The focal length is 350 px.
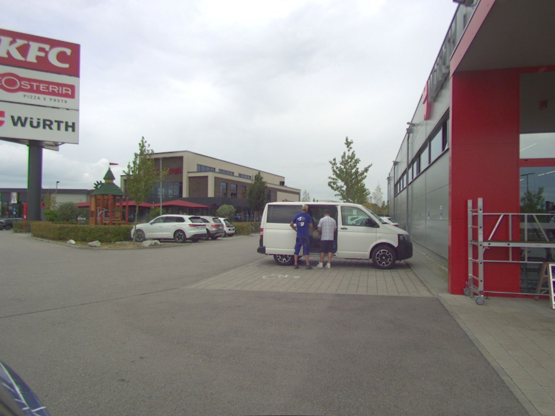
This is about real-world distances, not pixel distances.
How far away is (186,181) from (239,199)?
7.61 meters

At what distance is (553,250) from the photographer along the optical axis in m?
6.41

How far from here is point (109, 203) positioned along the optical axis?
91.7ft

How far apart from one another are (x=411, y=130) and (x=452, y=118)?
44.7 feet

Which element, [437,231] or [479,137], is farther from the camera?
[437,231]

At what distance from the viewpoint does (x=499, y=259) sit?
6.05 metres

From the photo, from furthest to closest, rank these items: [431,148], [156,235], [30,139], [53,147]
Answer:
[53,147] > [30,139] > [156,235] > [431,148]

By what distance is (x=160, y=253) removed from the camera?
15.3 metres

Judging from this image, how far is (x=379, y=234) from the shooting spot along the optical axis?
32.8 feet

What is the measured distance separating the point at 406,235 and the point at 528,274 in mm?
4055

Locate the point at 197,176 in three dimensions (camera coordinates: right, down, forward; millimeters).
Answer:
(-9613, -3700, 41939)

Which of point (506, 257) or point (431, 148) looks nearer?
point (506, 257)

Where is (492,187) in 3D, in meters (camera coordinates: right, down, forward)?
(3.83, -0.36, 6.08)

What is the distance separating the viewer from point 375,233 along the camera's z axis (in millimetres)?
10027

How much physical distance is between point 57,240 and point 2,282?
16.6 metres

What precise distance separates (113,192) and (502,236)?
84.5ft

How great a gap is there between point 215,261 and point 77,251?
28.7ft

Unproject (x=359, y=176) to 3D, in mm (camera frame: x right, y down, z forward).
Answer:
(4263, -1610, 17968)

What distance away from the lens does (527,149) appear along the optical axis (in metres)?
5.79

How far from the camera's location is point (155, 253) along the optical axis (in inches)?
599

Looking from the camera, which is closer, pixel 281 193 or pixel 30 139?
pixel 30 139

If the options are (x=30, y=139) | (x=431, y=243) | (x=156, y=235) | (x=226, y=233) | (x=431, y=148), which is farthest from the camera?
(x=30, y=139)

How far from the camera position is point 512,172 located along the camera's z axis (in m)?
6.01
